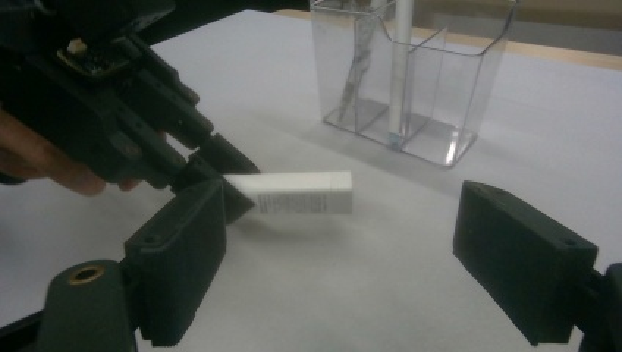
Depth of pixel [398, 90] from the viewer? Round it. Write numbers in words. twenty-three centimetres
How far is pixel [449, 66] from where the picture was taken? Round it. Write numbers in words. nineteen centimetres
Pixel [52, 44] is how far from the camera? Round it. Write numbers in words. thirteen centimetres
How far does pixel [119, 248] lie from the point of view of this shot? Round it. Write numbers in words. twenty-one centimetres
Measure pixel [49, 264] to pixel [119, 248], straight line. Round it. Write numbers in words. four centimetres
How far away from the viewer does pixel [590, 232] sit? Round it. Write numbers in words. nineteen centimetres
